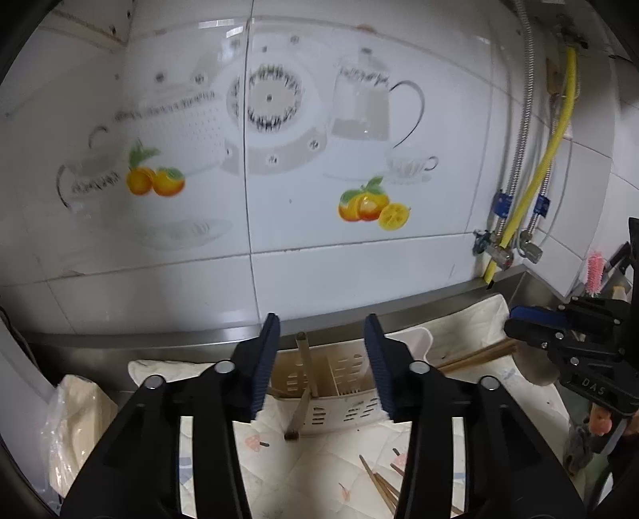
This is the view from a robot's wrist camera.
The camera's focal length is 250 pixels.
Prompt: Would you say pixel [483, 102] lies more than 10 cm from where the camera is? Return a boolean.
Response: True

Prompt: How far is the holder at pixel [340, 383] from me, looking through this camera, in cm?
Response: It's roughly 30.7 cm from the lens.

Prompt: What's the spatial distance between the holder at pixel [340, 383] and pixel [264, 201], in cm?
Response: Somewhere around 25.3 cm.

